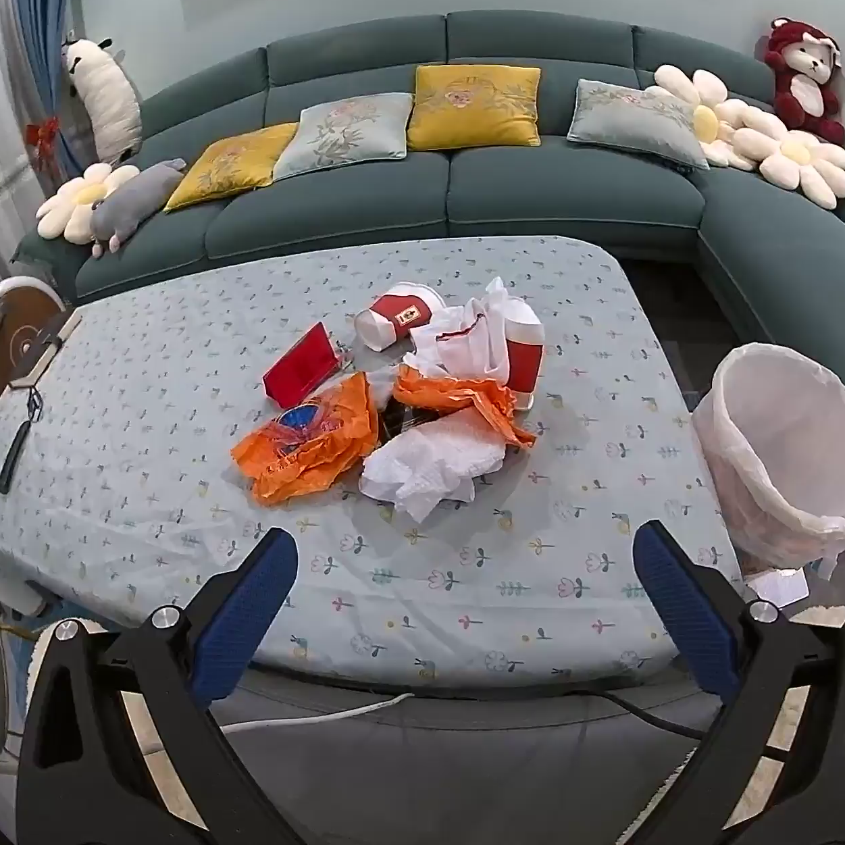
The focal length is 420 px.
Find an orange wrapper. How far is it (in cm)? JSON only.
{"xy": [444, 395], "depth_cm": 31.3}
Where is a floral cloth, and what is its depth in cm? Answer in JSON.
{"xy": [128, 502], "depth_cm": 33.8}
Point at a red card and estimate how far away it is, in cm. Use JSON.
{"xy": [309, 361], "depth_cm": 42.2}
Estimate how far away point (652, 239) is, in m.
0.968
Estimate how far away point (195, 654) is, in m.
0.059
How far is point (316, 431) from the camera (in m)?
0.366
